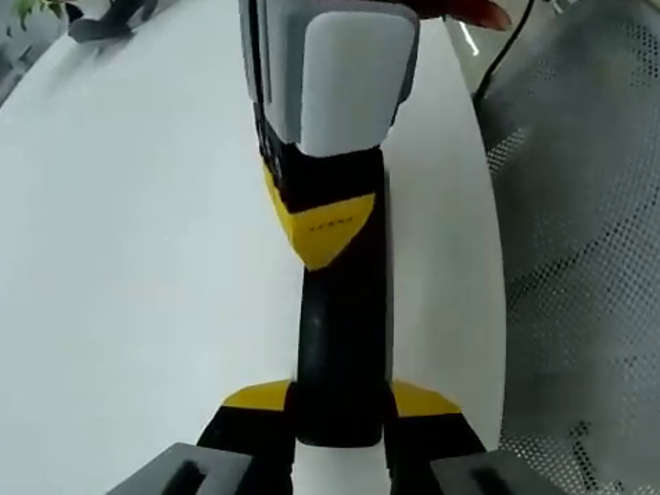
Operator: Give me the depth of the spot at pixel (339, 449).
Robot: 0.113 meters, roughly.
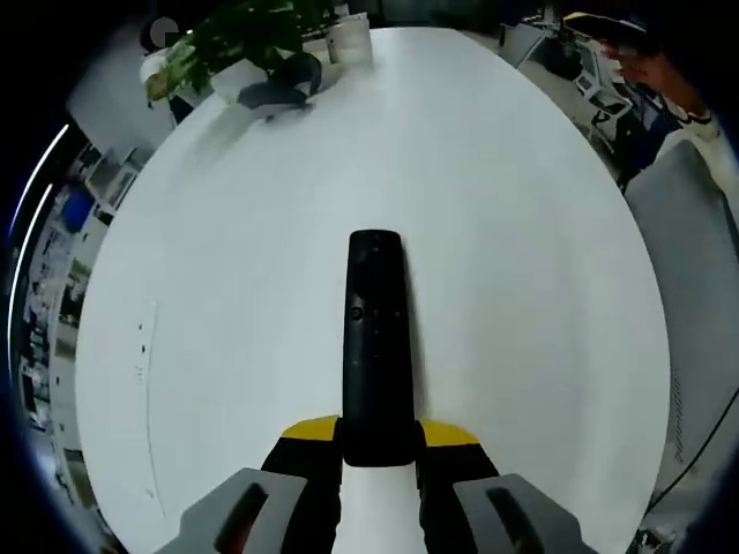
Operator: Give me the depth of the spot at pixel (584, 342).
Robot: 0.137 meters, roughly.
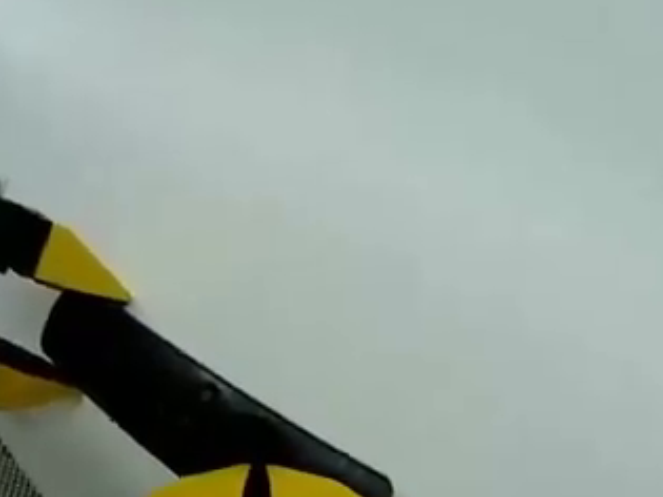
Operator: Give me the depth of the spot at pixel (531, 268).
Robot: 0.138 meters, roughly.
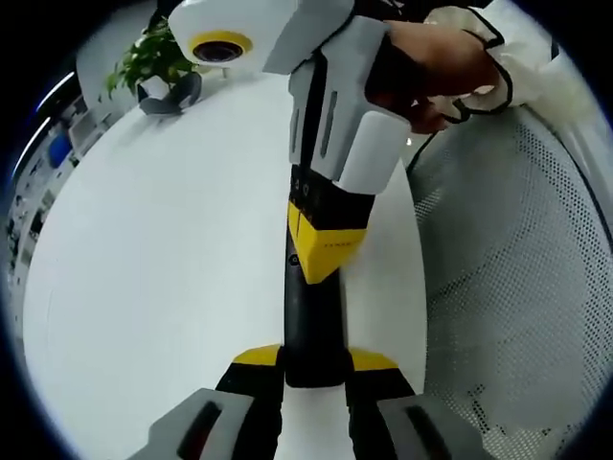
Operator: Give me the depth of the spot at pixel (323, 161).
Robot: 0.073 meters, roughly.
